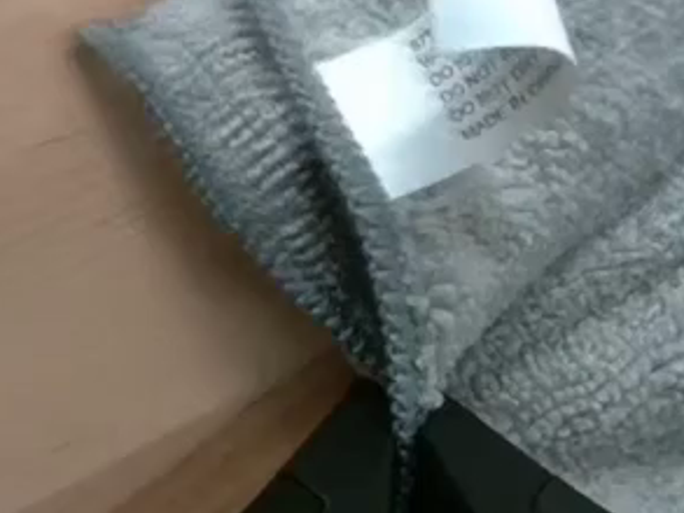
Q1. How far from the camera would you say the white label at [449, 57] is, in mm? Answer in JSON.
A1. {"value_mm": 110}

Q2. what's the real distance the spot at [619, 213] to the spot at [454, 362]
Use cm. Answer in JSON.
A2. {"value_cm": 3.6}

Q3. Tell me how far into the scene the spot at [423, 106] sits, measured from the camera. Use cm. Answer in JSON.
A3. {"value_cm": 10.9}

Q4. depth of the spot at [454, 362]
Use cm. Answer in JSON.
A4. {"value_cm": 10.8}

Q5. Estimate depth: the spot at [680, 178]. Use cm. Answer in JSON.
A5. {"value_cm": 12.0}

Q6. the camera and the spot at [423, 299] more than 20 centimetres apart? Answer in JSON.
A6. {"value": false}

